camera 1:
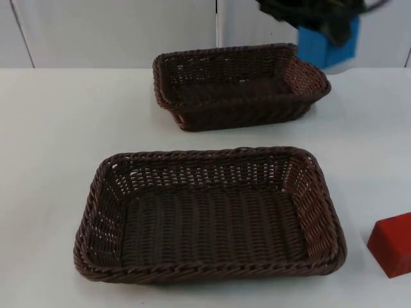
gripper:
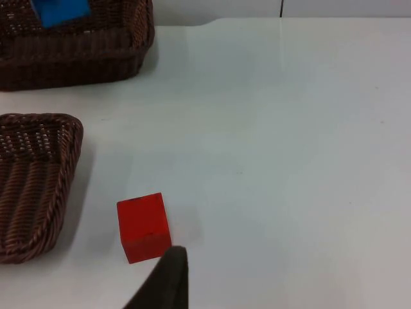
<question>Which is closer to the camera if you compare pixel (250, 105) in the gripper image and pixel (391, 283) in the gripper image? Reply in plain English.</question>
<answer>Pixel (391, 283) in the gripper image sits closer.</answer>
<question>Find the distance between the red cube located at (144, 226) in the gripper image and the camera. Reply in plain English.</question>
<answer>The camera is 0.391 metres from the red cube located at (144, 226) in the gripper image.</answer>
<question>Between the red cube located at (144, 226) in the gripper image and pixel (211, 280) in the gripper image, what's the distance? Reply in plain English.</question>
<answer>Estimated: 0.089 metres.</answer>
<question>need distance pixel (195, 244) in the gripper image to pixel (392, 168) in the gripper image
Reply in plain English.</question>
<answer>roughly 0.263 metres</answer>
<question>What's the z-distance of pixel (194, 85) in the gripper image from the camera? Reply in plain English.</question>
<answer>Roughly 0.610 metres.</answer>
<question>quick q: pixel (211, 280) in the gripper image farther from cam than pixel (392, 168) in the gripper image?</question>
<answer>nope</answer>
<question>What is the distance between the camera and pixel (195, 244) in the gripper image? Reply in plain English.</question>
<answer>The camera is 0.431 metres from pixel (195, 244) in the gripper image.</answer>
